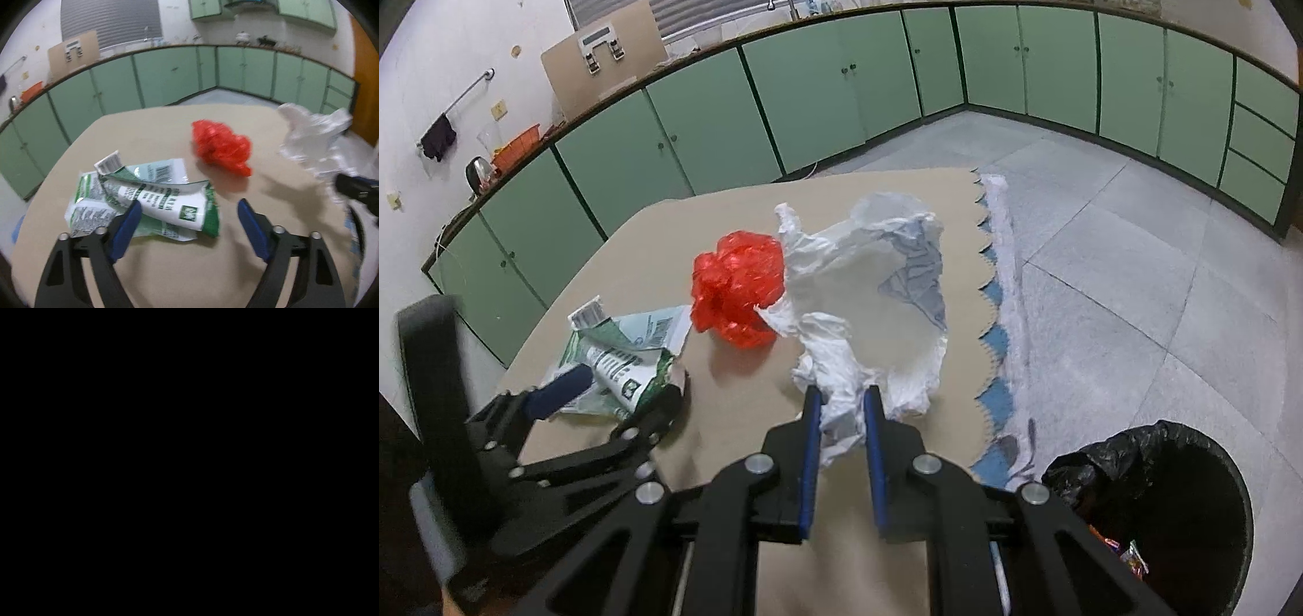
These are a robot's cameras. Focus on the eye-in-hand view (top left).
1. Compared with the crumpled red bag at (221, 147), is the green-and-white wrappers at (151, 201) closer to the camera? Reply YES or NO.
YES
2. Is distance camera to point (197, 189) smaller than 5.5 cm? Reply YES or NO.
NO
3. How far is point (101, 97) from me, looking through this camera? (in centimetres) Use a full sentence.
From where the picture was taken, point (101, 97) is about 107.6 cm away.
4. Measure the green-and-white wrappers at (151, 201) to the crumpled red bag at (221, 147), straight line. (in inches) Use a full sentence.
The straight-line distance between the green-and-white wrappers at (151, 201) and the crumpled red bag at (221, 147) is 3.5 in.
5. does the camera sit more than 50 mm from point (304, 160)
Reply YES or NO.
YES
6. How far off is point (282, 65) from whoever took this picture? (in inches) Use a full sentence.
In this image, the depth of point (282, 65) is roughly 48.3 in.
